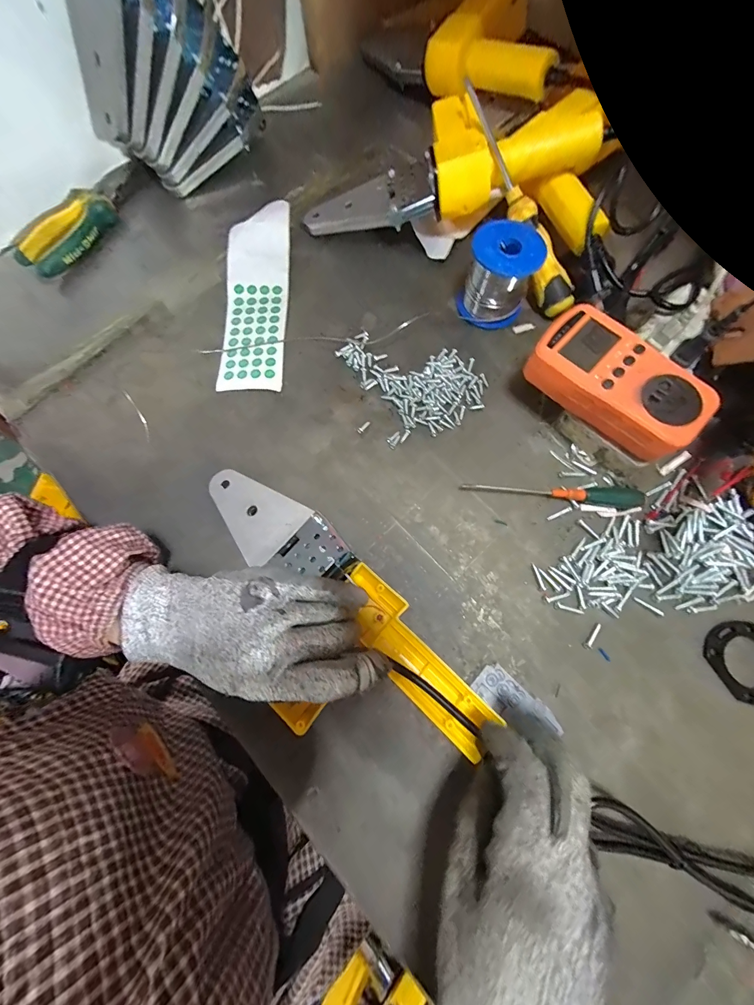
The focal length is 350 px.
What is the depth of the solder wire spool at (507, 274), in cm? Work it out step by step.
Edges: (516, 221), (488, 329)
True size parallel to the image plane ≈ 10.6 cm
Size in pixels = √((516 - 488)² + (329 - 221)²) = 112 px
Distance from the camera = focal length × true size / size in pixels = 350 × 10.6 / 112 = 33.1 cm
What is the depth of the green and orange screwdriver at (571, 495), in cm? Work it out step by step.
Edges: (461, 485), (644, 504)
True size parallel to the image plane ≈ 15.5 cm
Size in pixels = √((644 - 461)² + (504 - 485)²) = 184 px
Distance from the camera = focal length × true size / size in pixels = 350 × 15.5 / 184 = 29.5 cm
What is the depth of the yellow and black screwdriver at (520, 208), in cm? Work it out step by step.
Edges: (468, 79), (556, 316)
True size parallel to the image plane ≈ 23.5 cm
Size in pixels = √((556 - 468)² + (316 - 79)²) = 253 px
Distance from the camera = focal length × true size / size in pixels = 350 × 23.5 / 253 = 32.5 cm
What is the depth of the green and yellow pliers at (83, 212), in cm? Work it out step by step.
Edges: (23, 267), (144, 166)
True size parallel to the image plane ≈ 17.3 cm
Size in pixels = √((144 - 23)² + (267 - 166)²) = 158 px
Distance from the camera = focal length × true size / size in pixels = 350 × 17.3 / 158 = 38.3 cm
